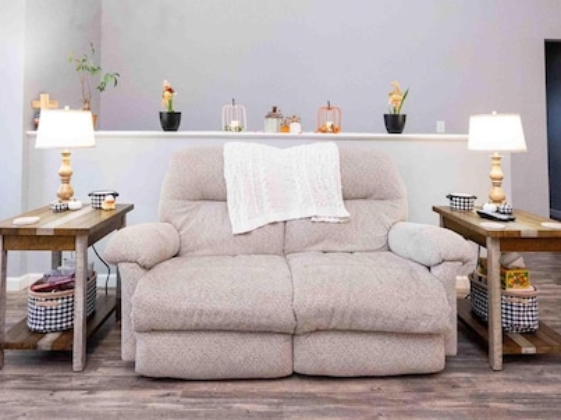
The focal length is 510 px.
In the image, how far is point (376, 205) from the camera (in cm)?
271

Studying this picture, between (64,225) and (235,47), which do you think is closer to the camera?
(64,225)

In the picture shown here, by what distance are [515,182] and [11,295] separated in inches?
186

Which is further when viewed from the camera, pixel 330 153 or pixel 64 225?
pixel 330 153

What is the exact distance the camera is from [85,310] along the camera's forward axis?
2149mm

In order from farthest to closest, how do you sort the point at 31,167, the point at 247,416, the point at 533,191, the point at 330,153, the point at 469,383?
the point at 533,191
the point at 31,167
the point at 330,153
the point at 469,383
the point at 247,416

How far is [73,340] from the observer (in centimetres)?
216

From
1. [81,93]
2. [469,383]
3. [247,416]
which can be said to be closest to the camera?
[247,416]

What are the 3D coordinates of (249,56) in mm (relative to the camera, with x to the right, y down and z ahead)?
(-325, -1590, 5287)

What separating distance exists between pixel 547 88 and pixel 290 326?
6.81 metres

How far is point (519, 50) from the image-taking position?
17.7 feet

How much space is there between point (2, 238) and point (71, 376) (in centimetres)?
64

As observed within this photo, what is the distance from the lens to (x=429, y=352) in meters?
2.07

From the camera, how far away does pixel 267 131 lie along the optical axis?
156 inches

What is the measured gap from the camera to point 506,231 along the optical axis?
2.15 metres

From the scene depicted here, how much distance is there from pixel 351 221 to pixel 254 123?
2915 mm

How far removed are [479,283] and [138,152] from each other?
231 cm

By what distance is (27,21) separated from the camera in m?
3.53

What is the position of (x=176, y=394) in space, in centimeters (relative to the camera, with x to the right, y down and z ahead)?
(-40, 70, 189)

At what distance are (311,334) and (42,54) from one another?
3071 millimetres

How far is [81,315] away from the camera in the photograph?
2083mm

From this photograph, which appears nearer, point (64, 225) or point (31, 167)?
point (64, 225)

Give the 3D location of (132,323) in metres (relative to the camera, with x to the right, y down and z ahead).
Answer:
(-0.58, 0.45, 1.97)
